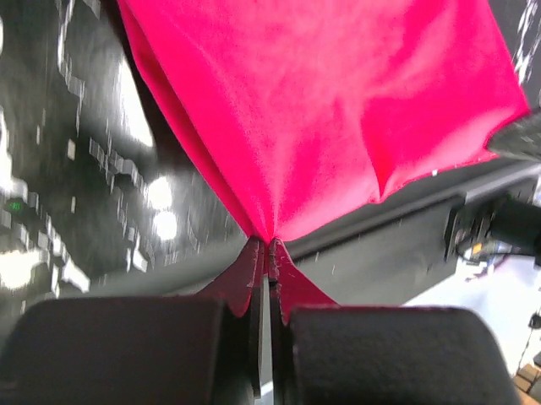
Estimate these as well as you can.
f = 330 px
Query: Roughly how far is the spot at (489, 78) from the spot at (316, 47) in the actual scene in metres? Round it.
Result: 0.12 m
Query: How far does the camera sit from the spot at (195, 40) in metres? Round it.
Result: 0.16 m
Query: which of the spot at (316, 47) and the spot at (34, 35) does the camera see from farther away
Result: The spot at (316, 47)
